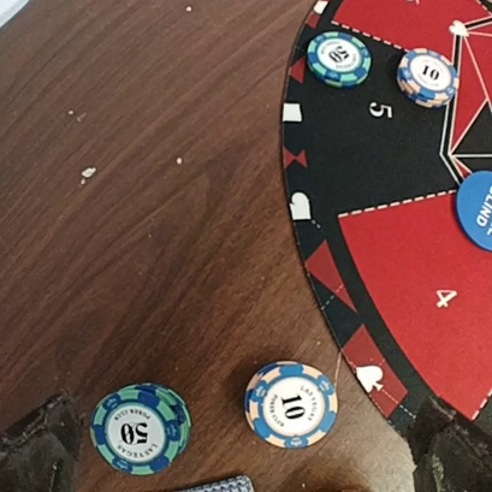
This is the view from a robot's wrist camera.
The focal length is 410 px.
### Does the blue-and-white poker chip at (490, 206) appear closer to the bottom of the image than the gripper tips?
no

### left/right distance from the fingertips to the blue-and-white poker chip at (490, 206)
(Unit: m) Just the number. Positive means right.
+0.141

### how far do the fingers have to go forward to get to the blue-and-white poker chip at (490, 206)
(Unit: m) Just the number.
0.125

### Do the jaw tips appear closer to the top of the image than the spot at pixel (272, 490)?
yes

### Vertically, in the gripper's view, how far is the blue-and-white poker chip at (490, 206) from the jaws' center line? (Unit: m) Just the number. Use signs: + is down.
-0.008

